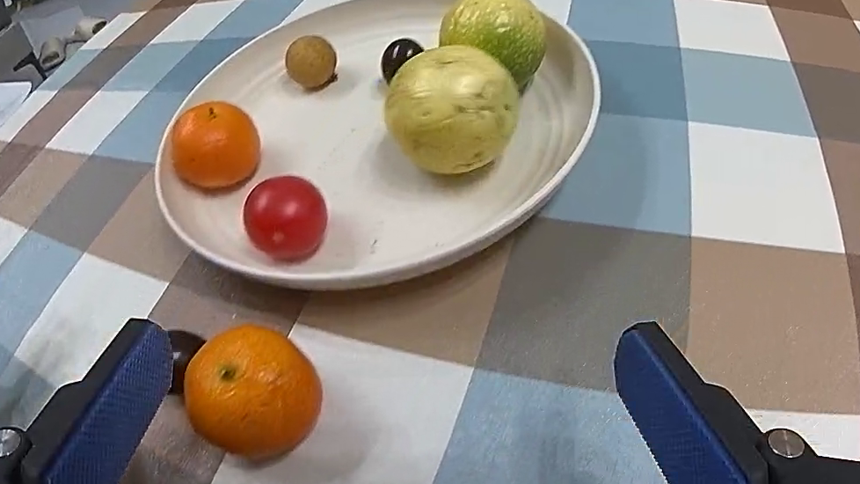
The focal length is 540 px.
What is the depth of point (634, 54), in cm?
24.6
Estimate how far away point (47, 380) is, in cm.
17.6
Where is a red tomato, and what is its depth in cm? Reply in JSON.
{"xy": [282, 216], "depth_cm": 17.7}
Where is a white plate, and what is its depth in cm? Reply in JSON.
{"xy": [400, 223], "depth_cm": 19.6}
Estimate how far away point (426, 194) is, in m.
0.204
